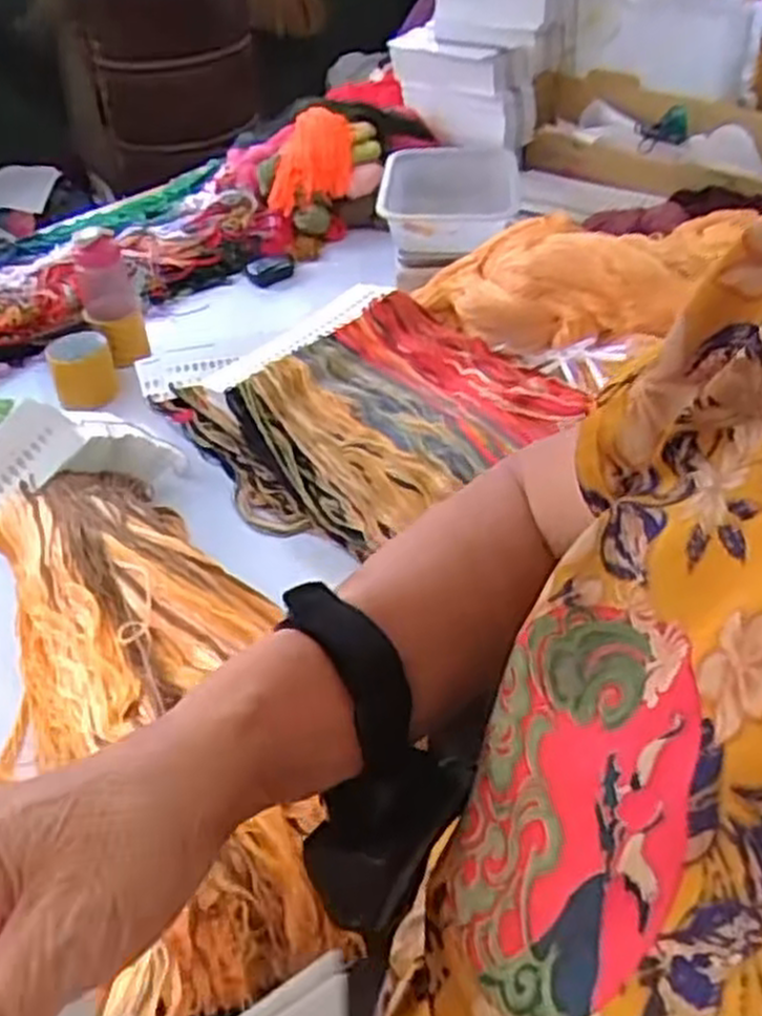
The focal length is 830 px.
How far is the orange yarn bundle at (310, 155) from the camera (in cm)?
151.2
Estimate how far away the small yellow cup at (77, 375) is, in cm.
112.8
